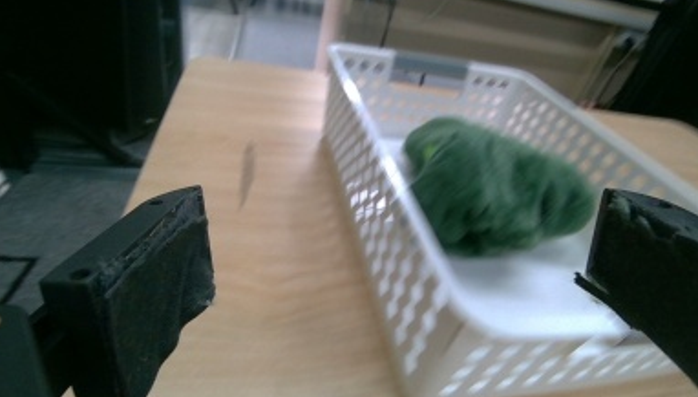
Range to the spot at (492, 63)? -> Roughly 1.650 metres.
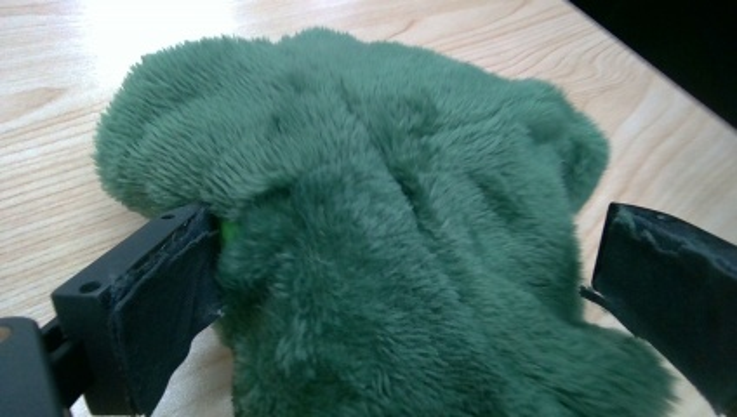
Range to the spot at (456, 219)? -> Roughly 0.084 metres.
